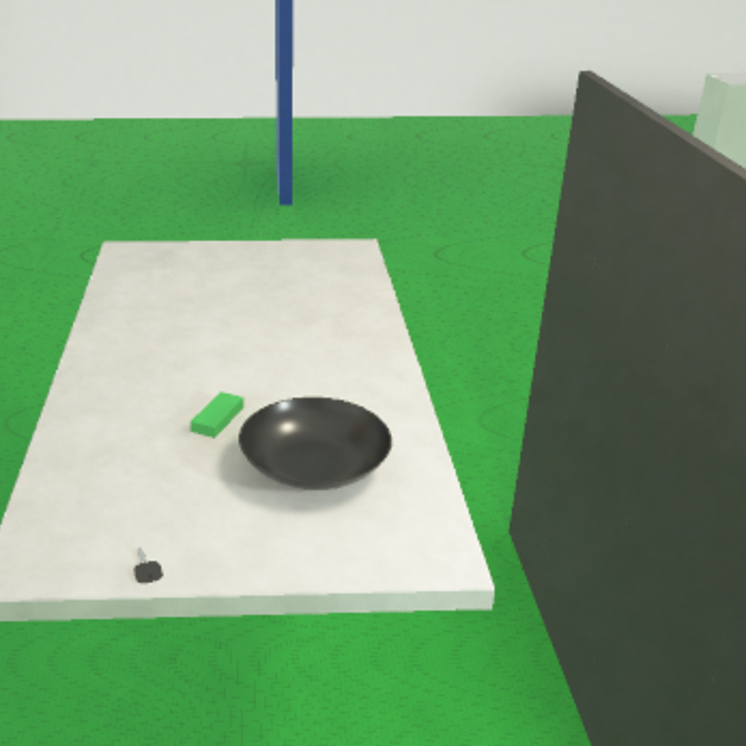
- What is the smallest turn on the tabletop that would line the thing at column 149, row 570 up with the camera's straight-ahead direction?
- 27 deg
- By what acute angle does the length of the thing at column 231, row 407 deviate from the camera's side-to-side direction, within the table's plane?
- 70 deg
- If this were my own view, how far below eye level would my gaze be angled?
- 30 deg
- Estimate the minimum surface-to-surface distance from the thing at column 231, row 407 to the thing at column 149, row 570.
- 21.7 cm
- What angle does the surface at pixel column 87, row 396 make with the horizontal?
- 0 deg
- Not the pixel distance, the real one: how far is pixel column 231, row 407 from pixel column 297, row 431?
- 9.7 cm
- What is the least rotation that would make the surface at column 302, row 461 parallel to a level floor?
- 0 deg
